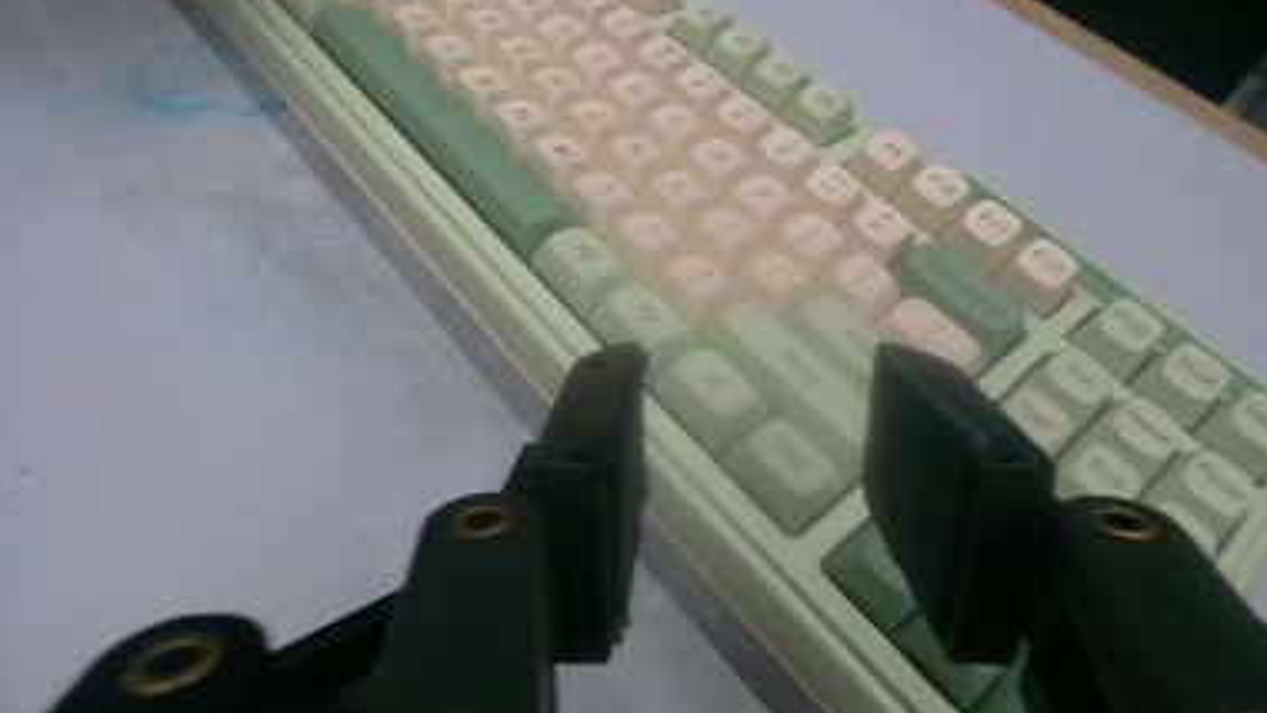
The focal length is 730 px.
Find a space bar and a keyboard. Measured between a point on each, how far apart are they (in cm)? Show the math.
Space bar: at (468, 154), depth ≈ 19.1 cm
Keyboard: at (648, 191), depth ≈ 19.7 cm
Offset in the image plane ≈ 4.8 cm
Depth offset = 19.7 - 19.1 = 0.6 cm
Distance = √(offset in the image plane² + depth offset²) = √(4.8² + 0.6²) = 4.8 cm
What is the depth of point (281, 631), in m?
0.137
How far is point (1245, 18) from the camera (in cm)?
131.6
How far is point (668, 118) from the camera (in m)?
0.216
